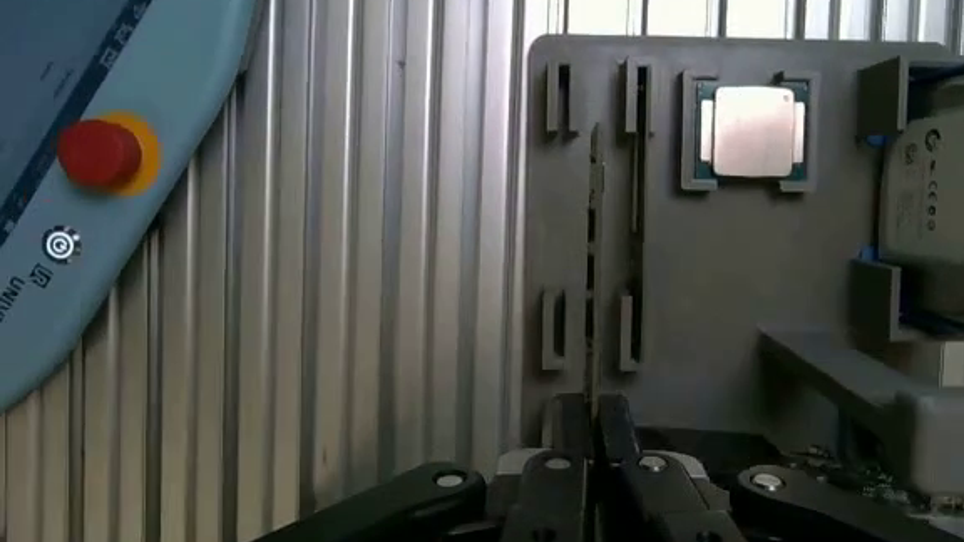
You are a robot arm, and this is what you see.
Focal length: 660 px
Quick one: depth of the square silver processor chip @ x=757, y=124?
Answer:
about 30.7 centimetres
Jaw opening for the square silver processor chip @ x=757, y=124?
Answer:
about 4.1 centimetres
